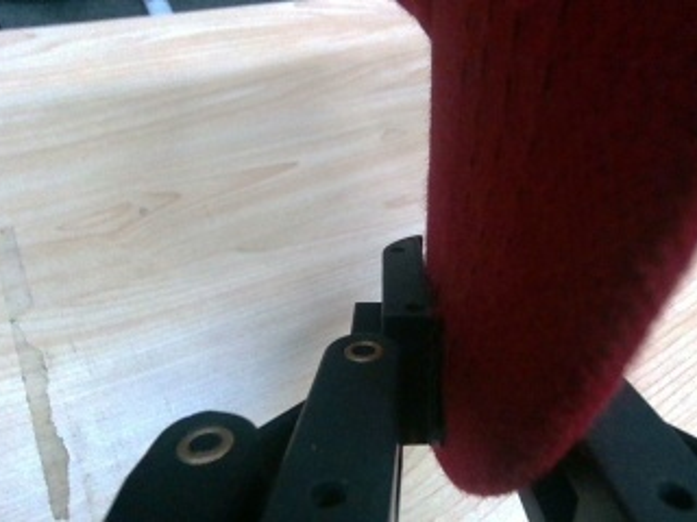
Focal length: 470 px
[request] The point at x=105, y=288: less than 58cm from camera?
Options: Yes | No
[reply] Yes
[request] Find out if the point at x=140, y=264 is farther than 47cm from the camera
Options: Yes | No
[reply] No
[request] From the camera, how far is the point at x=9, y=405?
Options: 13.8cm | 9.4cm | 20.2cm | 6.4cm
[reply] 20.2cm
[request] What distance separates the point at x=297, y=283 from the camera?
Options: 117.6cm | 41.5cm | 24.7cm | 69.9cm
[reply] 24.7cm
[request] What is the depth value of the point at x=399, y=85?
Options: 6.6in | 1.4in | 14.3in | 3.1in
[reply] 14.3in
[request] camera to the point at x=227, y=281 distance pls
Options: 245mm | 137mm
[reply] 245mm
